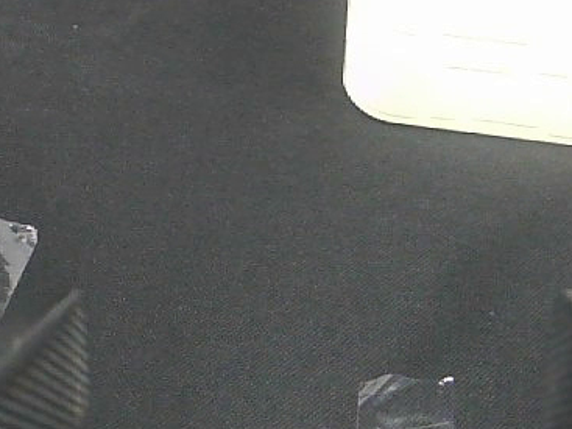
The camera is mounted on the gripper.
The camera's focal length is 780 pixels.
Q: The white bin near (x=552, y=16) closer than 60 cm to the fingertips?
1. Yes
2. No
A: 1
